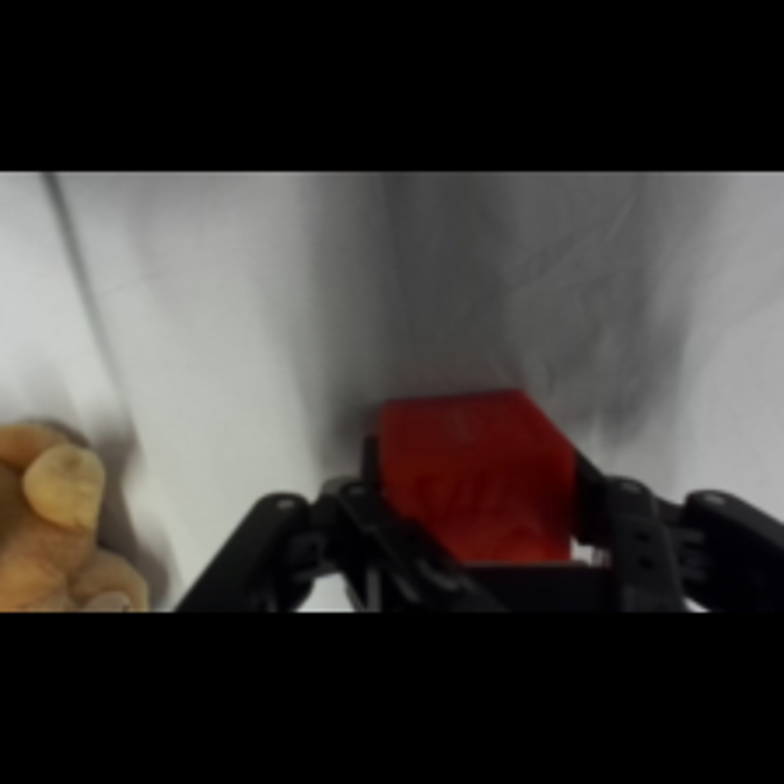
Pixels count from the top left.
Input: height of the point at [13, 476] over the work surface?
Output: Its height is 2.4 centimeters.
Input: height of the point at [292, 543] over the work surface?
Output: Its height is 7.3 centimeters.
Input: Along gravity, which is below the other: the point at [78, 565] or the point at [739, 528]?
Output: It's the point at [78, 565].
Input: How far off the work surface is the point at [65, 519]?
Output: It's 3.0 centimeters up.
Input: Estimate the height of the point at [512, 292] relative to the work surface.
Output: It's 0.0 centimeters up.
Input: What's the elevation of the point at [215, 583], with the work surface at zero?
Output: Its height is 9.2 centimeters.
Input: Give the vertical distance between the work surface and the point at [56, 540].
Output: It's 3.1 centimeters up.
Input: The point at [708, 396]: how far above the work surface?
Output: It's 0.0 centimeters up.
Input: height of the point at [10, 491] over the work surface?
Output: Its height is 2.9 centimeters.
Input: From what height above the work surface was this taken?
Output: The camera is at 15.7 centimeters.
